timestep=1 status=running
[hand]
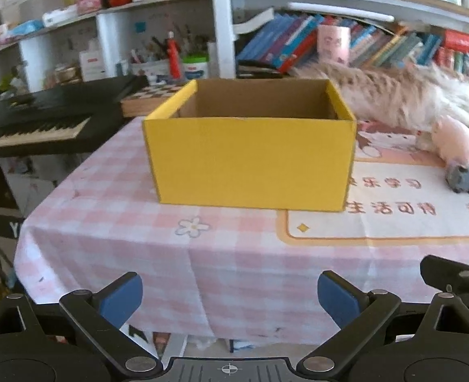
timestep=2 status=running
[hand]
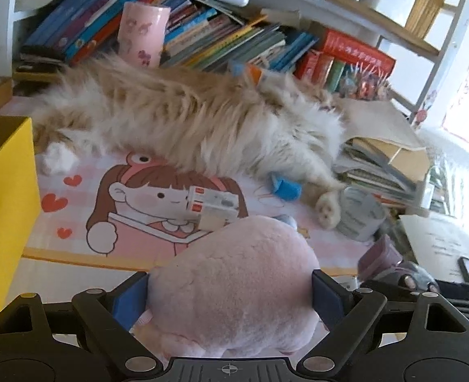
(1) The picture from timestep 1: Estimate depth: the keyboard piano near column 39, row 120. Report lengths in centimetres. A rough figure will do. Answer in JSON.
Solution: {"estimate_cm": 73}
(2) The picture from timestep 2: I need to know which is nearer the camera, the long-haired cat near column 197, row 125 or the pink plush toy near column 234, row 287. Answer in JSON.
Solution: {"estimate": "pink plush toy"}
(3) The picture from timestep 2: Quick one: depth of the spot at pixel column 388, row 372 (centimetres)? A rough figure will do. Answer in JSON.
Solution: {"estimate_cm": 5}
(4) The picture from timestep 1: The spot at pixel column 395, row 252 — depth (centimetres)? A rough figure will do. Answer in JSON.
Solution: {"estimate_cm": 29}
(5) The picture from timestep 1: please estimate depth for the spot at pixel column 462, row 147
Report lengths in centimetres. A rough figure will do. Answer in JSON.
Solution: {"estimate_cm": 38}
